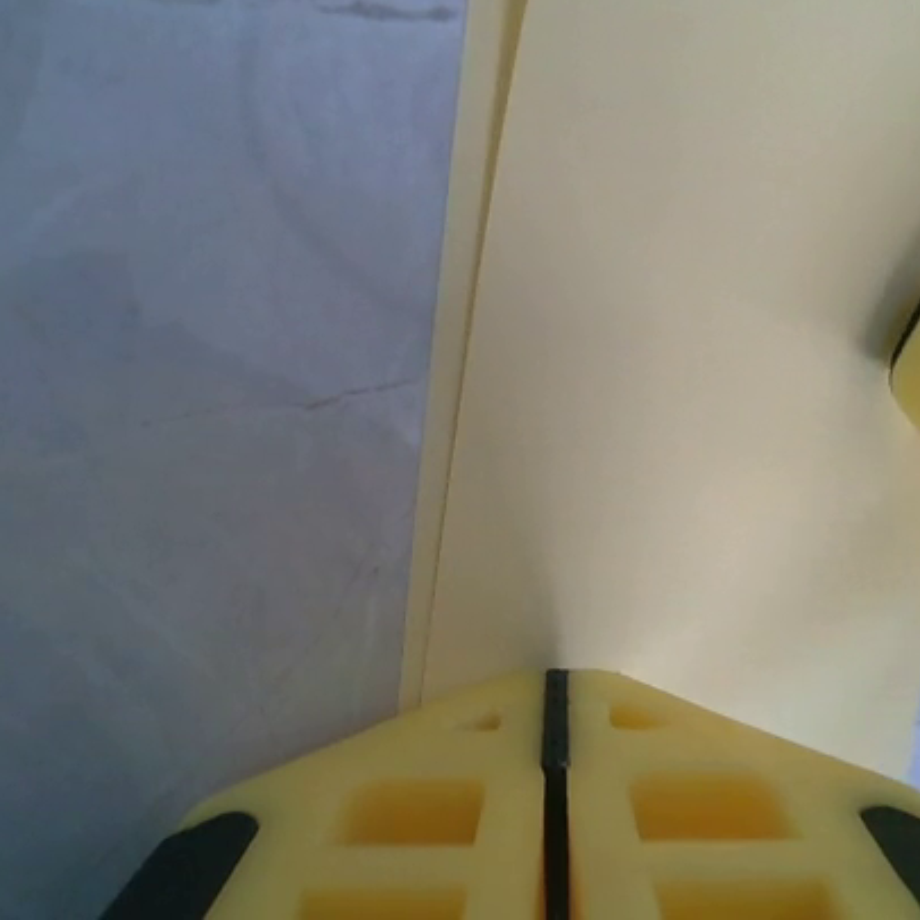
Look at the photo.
The distance separating the paper located at (787, 105) from the fingertips is 67 mm.
